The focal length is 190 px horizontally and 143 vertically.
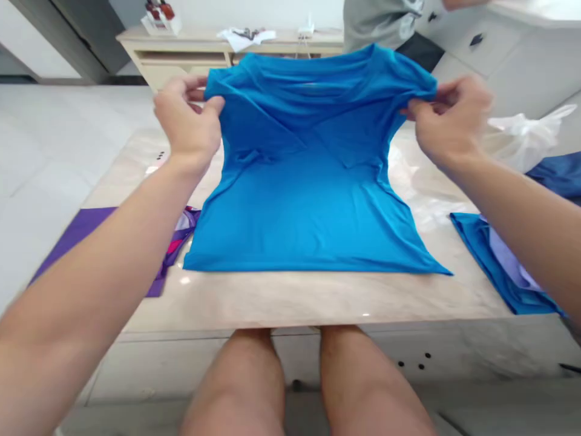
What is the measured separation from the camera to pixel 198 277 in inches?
13.45

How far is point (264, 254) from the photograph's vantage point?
0.36m

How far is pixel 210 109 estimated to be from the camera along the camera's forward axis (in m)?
0.25

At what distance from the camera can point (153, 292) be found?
319 mm

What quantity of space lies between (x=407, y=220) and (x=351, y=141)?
0.26 meters

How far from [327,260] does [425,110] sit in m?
0.34

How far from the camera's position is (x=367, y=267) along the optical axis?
35.7 centimetres

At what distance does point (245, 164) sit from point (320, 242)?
0.29m

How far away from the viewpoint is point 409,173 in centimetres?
74.6

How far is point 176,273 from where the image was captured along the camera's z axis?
345 millimetres

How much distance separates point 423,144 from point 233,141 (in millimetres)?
334

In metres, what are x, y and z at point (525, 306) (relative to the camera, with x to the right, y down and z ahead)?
(0.400, 0.200, 0.320)

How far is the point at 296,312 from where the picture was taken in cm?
31.2

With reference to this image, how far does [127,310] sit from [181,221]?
245 mm

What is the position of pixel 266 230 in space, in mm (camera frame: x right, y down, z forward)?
(-51, 37, 398)

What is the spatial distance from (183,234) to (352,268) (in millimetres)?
344

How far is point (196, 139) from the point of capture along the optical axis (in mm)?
221

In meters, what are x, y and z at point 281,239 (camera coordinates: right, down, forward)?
(-0.018, 0.058, 0.385)
